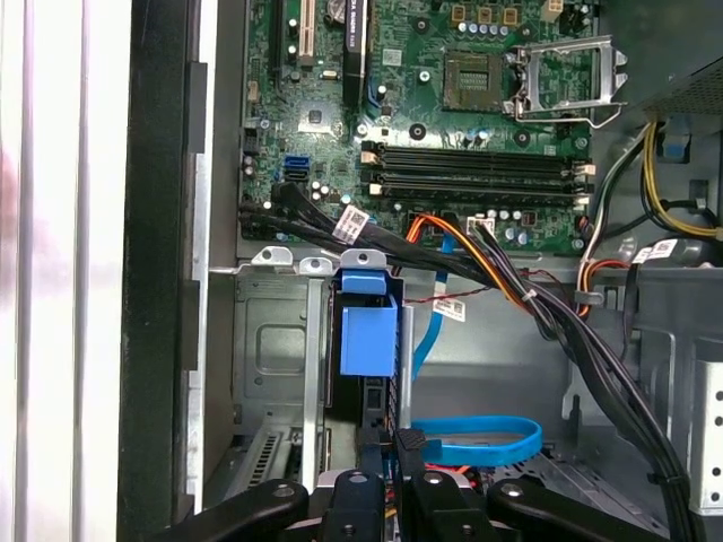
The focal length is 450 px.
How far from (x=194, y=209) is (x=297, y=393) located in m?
0.20

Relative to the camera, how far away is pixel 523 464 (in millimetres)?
315

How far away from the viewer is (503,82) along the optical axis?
1.034 ft

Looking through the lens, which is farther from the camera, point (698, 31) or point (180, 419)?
point (698, 31)

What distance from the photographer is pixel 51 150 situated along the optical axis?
12.59 inches

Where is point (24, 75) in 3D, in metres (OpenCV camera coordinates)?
(-0.240, -0.144, 0.318)

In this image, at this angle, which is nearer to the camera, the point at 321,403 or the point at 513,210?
the point at 321,403

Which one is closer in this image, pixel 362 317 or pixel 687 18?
pixel 362 317

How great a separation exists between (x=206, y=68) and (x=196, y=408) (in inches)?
4.75

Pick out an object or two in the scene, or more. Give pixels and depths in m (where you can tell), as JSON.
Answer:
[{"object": "green motherboard", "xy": [452, 125], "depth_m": 0.315}, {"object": "grey metal drive cage", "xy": [271, 338], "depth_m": 0.321}, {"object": "disk", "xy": [368, 328], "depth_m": 0.171}, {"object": "flat blue data cable", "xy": [488, 455]}]

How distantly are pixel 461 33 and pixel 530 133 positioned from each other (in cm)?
8.6

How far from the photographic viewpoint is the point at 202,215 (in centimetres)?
15.8

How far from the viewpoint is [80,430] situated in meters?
0.32

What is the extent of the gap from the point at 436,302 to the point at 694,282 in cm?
13.1

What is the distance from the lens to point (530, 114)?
1.035 ft

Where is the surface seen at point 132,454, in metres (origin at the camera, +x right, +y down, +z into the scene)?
(-0.077, 0.061, 0.151)

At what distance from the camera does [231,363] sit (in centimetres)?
30.9

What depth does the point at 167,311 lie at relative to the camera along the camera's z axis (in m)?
0.15
